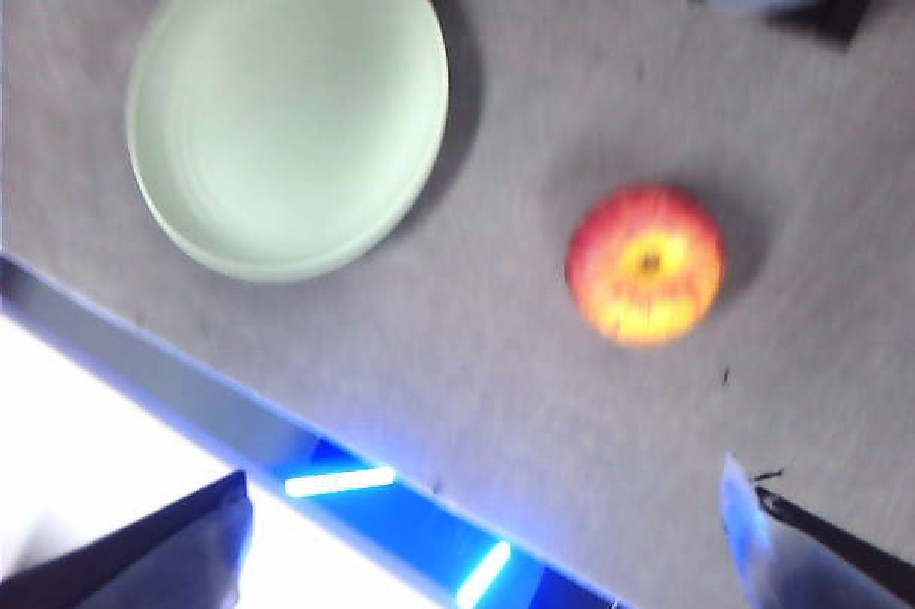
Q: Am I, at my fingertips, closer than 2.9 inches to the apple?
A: no
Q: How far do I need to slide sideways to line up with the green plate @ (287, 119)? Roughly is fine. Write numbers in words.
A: five inches to the left
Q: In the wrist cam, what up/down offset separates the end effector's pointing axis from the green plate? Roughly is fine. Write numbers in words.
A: two inches up
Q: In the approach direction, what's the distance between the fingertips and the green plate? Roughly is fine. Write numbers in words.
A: twelve inches
